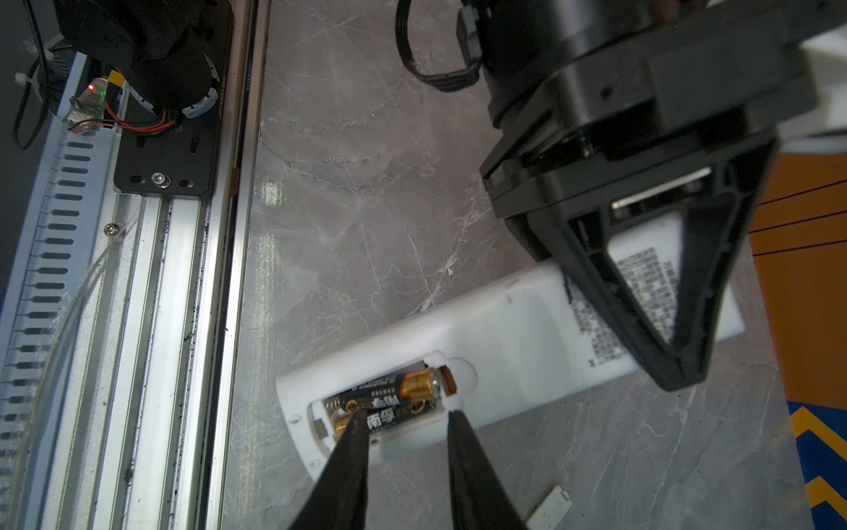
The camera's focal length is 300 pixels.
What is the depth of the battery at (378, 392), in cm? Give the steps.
Actual size ≈ 4.8 cm
Opposite edges: (325, 402), (440, 382)
Apparent size = √((440 − 325)² + (402 − 382)²) = 117 px
Distance = focal length × actual size ÷ apparent size = 300 × 4.8 ÷ 117 = 12.3 cm
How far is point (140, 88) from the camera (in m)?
0.233
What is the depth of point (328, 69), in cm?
32.5
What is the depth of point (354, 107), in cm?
32.4
